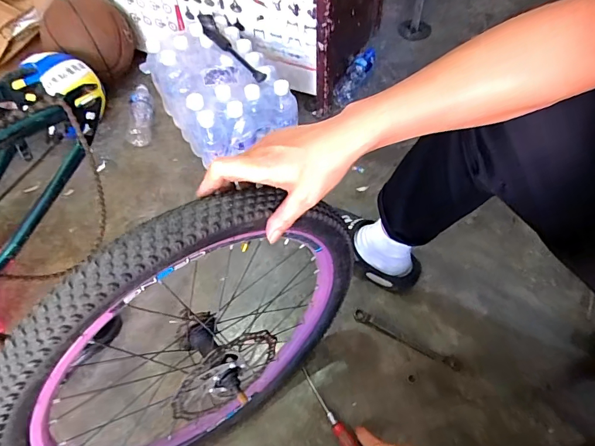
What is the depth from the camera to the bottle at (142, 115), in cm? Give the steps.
Edge pixels: (143, 84), (139, 147)
Real size across the line of sight ≈ 17.6 cm
Size in the image = sqrt((143 - 139)^2 + (147 - 84)^2) = 63 px
Focal length ≈ 400 px
Distance = focal length * real size / size in the image = 400 * 17.6 / 63 = 111.7 cm
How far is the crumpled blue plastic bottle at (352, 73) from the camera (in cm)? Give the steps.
Edge pixels: (373, 47), (336, 105)
Real size across the line of sight ≈ 19.6 cm
Size in the image = sqrt((373 - 336)^2 + (105 - 47)^2) = 69 px
Distance = focal length * real size / size in the image = 400 * 19.6 / 69 = 113.6 cm
